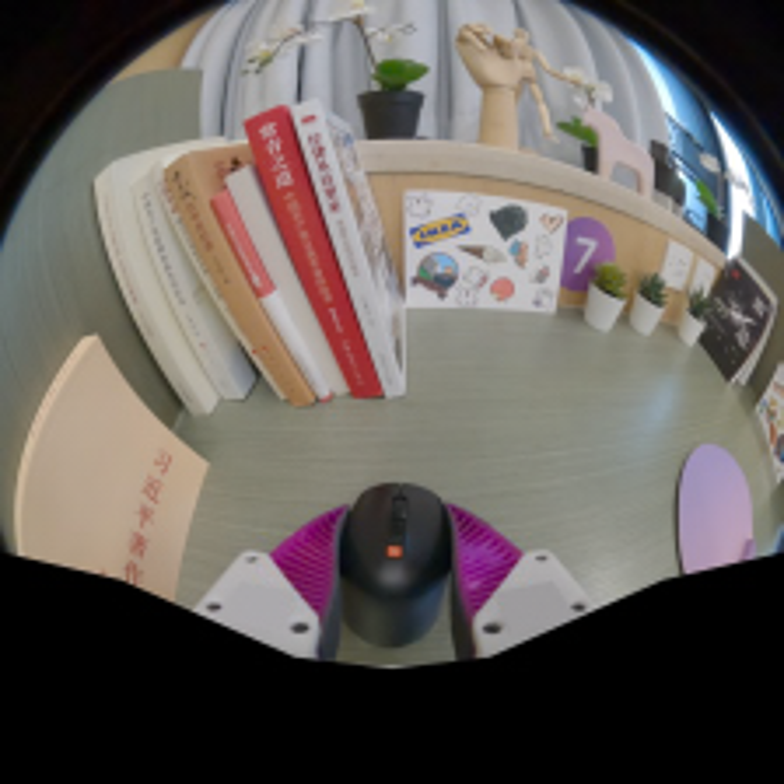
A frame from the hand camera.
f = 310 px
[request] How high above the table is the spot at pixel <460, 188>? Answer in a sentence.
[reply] Its height is 0.154 m.
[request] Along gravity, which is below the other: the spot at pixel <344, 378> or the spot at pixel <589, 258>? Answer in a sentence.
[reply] The spot at pixel <344, 378> is lower.
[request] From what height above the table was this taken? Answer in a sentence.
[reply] It's 0.204 m up.
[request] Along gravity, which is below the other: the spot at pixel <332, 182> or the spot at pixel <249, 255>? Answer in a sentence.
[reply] It's the spot at pixel <249, 255>.
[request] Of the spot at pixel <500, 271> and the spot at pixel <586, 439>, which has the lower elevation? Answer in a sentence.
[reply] It's the spot at pixel <586, 439>.
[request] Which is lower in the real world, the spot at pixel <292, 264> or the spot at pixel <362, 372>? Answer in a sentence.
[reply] It's the spot at pixel <362, 372>.
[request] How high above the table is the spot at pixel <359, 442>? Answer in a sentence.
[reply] It's 0.000 m up.
